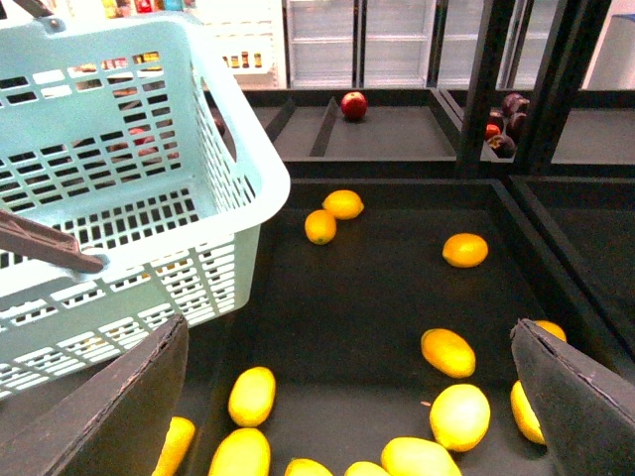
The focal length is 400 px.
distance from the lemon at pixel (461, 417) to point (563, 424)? approximately 0.435 m
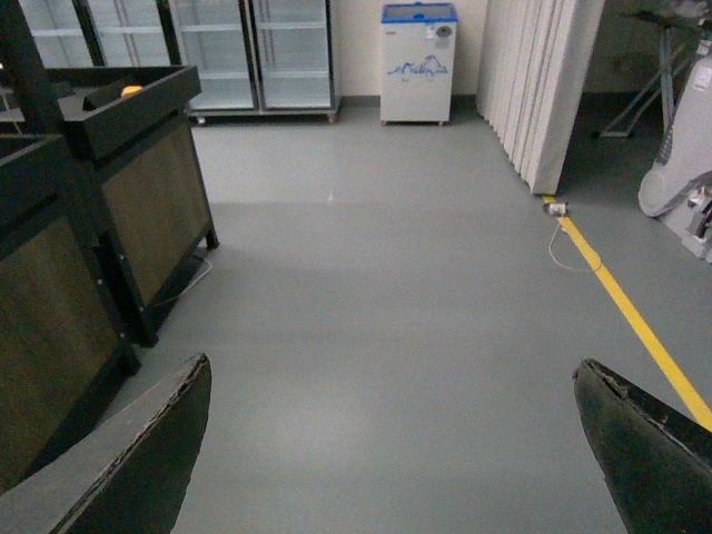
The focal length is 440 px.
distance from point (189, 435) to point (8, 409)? approximately 1.029 m
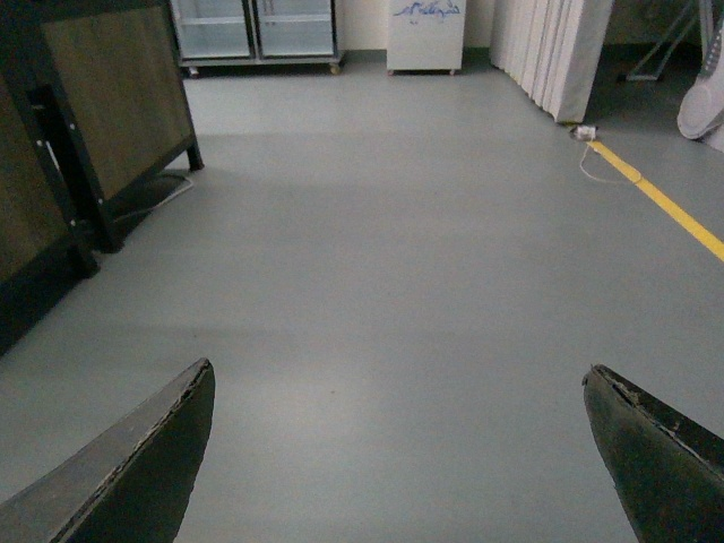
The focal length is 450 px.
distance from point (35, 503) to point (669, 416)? approximately 0.100 m
